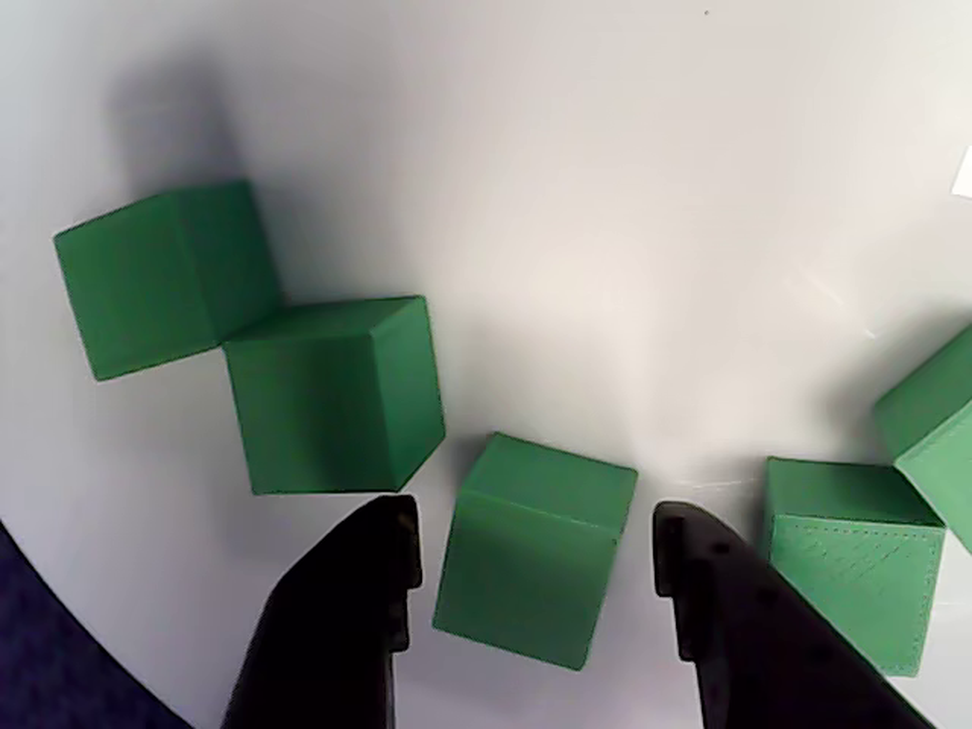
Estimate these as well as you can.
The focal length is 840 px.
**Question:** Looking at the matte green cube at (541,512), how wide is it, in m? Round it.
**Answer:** Roughly 0.02 m

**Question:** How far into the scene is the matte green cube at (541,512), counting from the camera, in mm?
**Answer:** Roughly 102 mm

